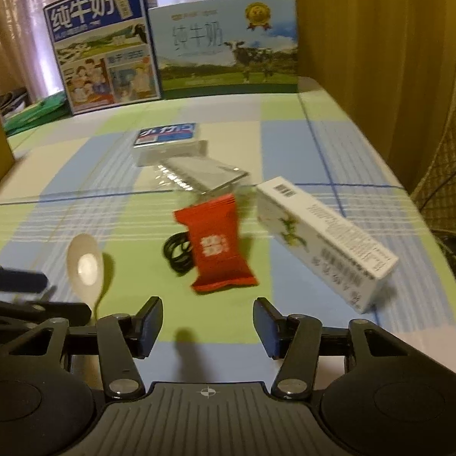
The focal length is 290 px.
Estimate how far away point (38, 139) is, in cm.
50.9
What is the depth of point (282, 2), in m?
0.38
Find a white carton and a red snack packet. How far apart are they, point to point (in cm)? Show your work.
White carton: pixel (333, 247), depth ~ 17.8 cm
Red snack packet: pixel (211, 223), depth ~ 20.9 cm
Gap across the image ~ 8.2 cm
Depth gap = 20.9 - 17.8 = 3.1 cm
Total distance = sqrt(gap across the image**2 + depth gap**2) = sqrt(8.2**2 + 3.1**2) = 8.8 cm
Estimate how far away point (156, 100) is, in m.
0.55
